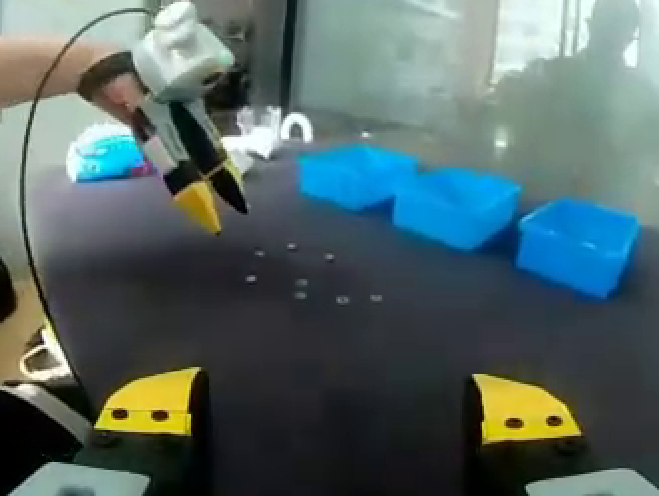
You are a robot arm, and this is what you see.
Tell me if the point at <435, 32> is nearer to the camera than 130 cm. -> Yes.
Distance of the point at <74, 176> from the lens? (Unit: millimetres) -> 558 mm or so.
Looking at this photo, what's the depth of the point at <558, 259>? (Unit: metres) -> 0.382 m.
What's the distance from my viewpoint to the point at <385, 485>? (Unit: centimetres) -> About 18.5 cm.
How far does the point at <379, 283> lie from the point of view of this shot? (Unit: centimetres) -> Estimated at 37.5 cm.
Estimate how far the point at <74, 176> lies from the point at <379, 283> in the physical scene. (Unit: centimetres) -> Roughly 49.1 cm.
